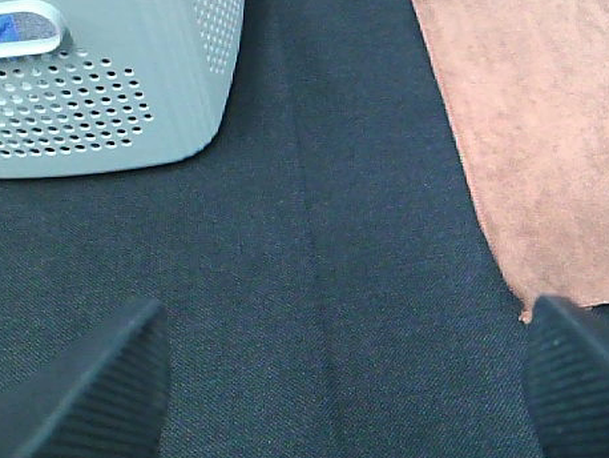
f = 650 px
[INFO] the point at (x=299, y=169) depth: 469 millimeters.
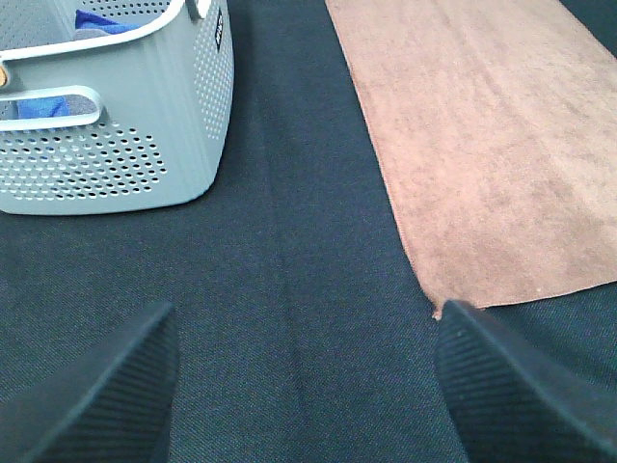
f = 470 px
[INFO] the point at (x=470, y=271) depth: 412 millimeters.
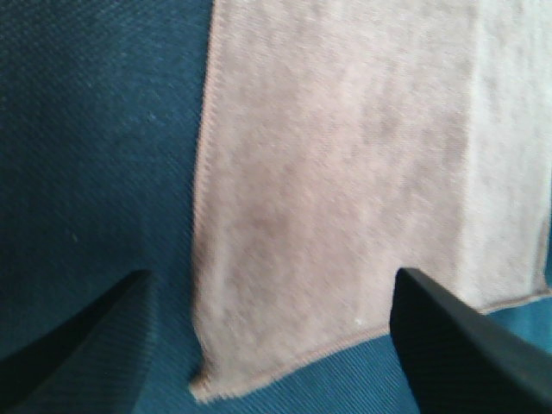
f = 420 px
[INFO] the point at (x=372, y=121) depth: 206 millimeters.
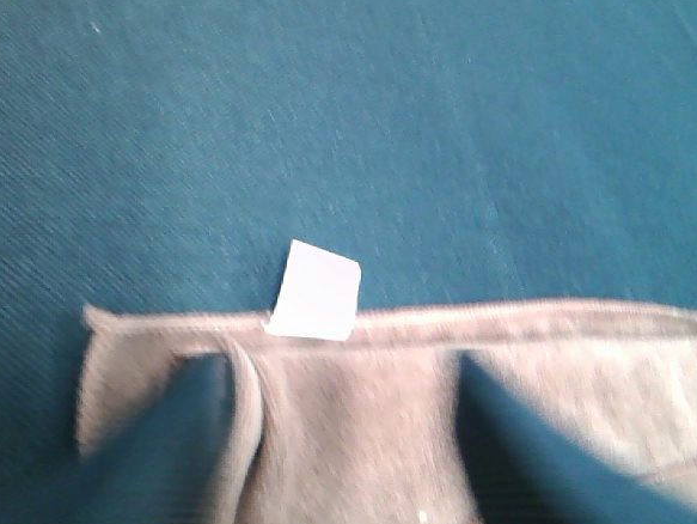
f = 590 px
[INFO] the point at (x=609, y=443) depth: 256 millimeters.
